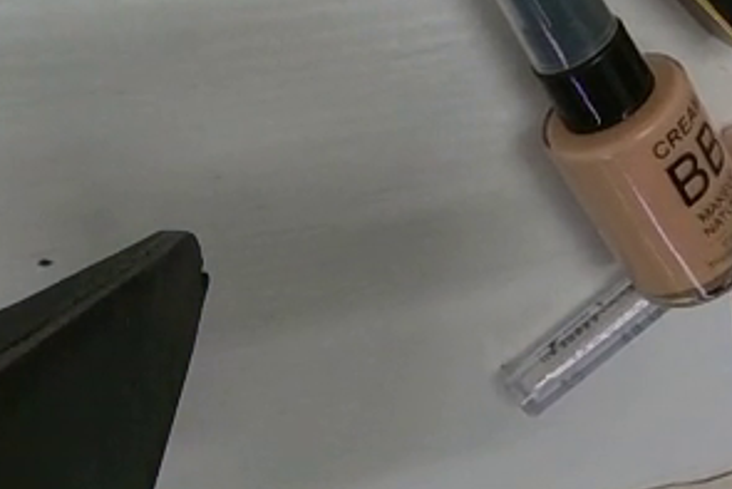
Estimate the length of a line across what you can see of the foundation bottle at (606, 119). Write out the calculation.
True span ≈ 3.4 cm
Opposite edges: (550, 150), (685, 76)
Span in the image = √((685 − 550)² + (150 − 76)²) = 154 px
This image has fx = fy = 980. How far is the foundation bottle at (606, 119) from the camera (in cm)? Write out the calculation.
Depth = focal length × true span ÷ span in the image = 980 × 3.4 ÷ 154 = 21.6 cm
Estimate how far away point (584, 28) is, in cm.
20.4
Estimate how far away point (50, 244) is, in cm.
21.4
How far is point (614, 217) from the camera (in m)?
0.219
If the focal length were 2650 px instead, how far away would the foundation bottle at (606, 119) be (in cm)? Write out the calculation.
Depth = focal length × true span ÷ span in the image = 2650 × 3.4 ÷ 154 = 58.5 cm
